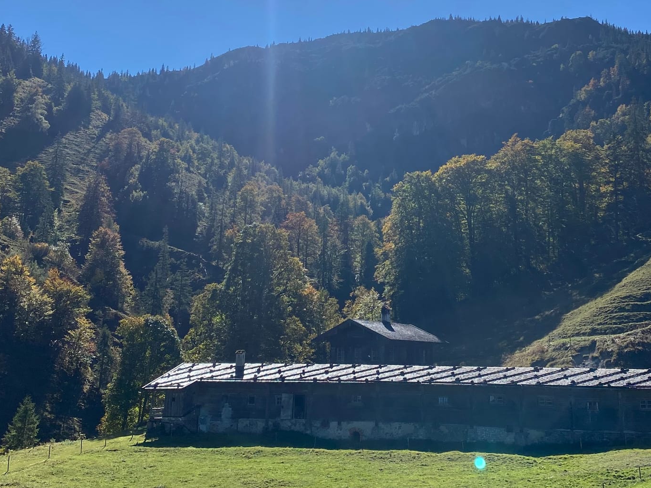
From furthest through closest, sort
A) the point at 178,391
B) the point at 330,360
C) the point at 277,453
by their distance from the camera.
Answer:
the point at 330,360
the point at 178,391
the point at 277,453

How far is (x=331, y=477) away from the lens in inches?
1394

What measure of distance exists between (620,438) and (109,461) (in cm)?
3067

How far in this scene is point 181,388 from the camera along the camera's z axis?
49976mm

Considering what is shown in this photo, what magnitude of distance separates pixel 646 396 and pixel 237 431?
2786cm

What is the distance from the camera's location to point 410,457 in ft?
131

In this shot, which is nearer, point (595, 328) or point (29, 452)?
point (29, 452)

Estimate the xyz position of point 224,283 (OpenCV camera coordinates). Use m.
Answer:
(-11.22, 4.41, 78.40)

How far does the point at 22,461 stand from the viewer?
44.4m

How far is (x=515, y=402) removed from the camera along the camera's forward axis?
45.0 metres

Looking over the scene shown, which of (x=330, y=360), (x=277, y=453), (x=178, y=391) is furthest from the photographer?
(x=330, y=360)

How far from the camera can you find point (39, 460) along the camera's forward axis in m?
44.1

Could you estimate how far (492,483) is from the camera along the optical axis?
1270 inches

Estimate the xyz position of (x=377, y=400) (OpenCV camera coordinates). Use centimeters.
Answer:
(361, 1087, 4813)

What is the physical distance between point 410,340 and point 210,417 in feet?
78.7

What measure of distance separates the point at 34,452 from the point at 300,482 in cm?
2391

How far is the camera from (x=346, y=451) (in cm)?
4301

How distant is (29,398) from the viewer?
3033 inches

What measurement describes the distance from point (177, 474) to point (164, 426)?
13711 millimetres

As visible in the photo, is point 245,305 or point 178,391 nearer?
point 178,391

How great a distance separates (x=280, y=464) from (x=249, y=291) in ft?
126

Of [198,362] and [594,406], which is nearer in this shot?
[594,406]

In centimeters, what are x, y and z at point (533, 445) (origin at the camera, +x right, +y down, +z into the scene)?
(1316, 1277, 4312)
